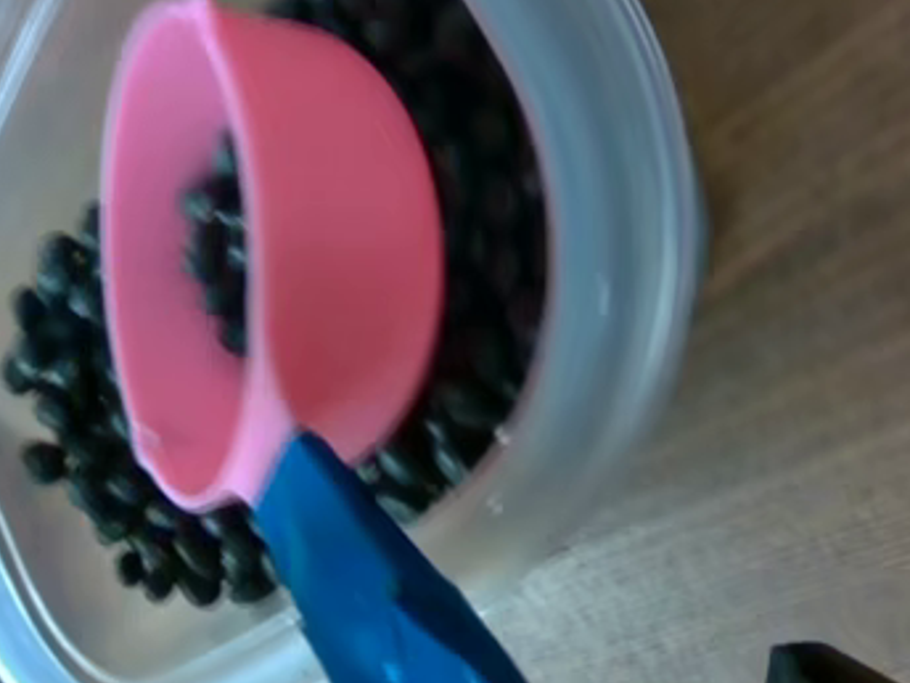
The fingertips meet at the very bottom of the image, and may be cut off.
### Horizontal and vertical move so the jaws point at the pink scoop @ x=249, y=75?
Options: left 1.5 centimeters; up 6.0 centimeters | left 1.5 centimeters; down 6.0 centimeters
left 1.5 centimeters; up 6.0 centimeters

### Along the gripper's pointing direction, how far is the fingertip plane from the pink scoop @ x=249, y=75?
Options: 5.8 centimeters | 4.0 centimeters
4.0 centimeters

